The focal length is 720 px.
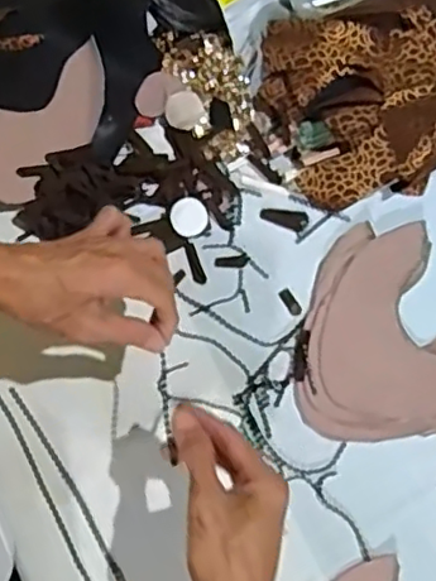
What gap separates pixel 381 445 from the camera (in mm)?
664

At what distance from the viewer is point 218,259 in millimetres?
681

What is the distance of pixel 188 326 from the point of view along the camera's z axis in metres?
0.668

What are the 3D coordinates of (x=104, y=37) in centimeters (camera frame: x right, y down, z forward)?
(-11.1, -24.8, 67.9)

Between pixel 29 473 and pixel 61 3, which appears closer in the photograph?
pixel 29 473

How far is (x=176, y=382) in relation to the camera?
65.4 centimetres

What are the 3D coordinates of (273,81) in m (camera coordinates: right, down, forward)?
(0.053, -0.198, 0.674)

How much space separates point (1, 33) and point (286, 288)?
0.374m

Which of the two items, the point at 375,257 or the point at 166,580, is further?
the point at 375,257

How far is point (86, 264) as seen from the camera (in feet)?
1.602

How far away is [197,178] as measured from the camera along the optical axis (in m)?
0.691

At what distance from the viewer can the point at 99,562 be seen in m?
0.615

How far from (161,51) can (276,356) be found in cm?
30.7

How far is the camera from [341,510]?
647mm

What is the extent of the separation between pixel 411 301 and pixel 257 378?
16.1 centimetres

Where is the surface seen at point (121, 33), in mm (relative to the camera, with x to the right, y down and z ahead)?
(-93, -251, 677)

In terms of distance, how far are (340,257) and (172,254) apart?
0.157 metres

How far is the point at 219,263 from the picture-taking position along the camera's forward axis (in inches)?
26.78

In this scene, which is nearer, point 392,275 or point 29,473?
point 29,473

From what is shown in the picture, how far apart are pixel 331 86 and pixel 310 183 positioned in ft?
0.301

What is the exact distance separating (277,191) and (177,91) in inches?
5.38
